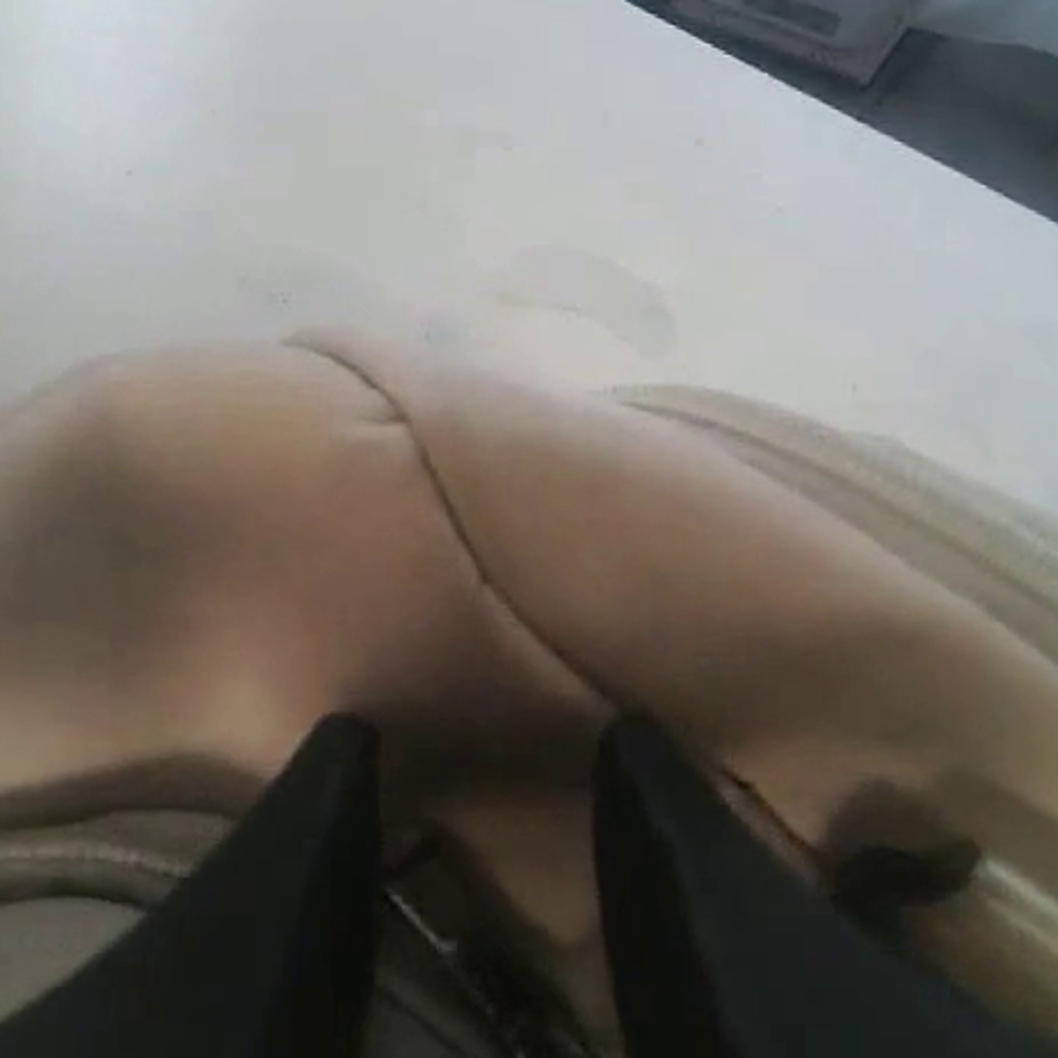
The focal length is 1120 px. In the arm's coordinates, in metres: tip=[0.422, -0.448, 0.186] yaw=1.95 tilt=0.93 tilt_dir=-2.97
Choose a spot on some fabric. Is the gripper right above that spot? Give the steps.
Fabric: at (481, 736)
Spot straight below the gripper: (476, 810)
Error right in the picture ~ -0.001 m
Error up in the picture ~ 0.007 m
Picture right, in the arm's axes = (cos(yaw), sin(yaw)) = (cos(1.95), sin(1.95)) = (-0.370, 0.929)
Picture up, in the arm's axes = (-sin(yaw), cos(yaw)) = (-0.929, -0.370)
Move = error right * picture right + error up * picture up = -0.001 * (-0.370, 0.929) + 0.007 * (-0.929, -0.370) = (-0.006, -0.004) m
Target = tip + move = (0.422, -0.448) + (-0.006, -0.004) = (0.416, -0.452) m
Distance to move = sqrt((-0.006)**2 + (-0.004)**2) = 0.007 m
Lined up (within 0.02 m)? 0.007 < 0.02, so yes
